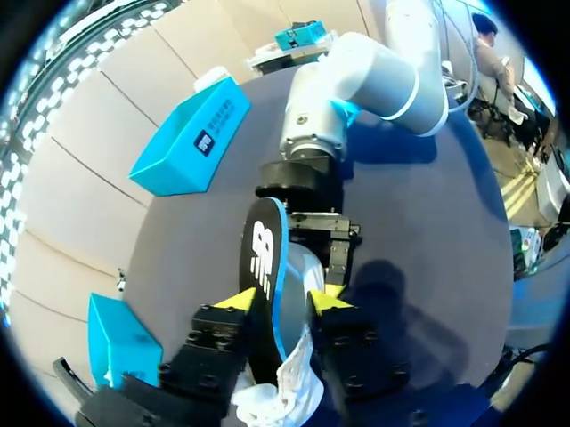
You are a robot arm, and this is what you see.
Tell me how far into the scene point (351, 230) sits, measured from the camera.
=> About 19 cm
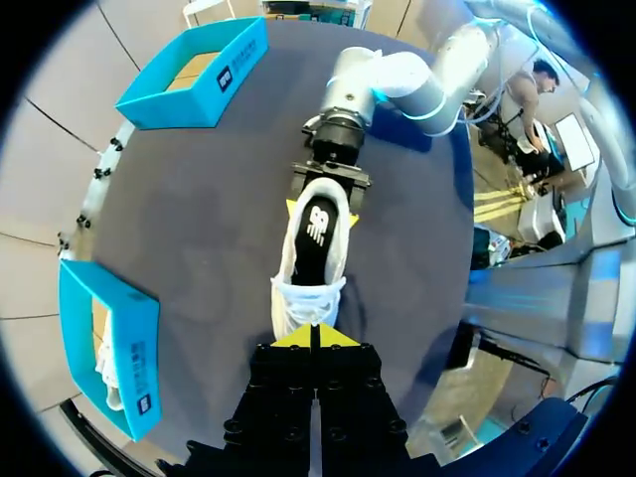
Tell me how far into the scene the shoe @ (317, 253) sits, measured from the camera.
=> About 34 cm
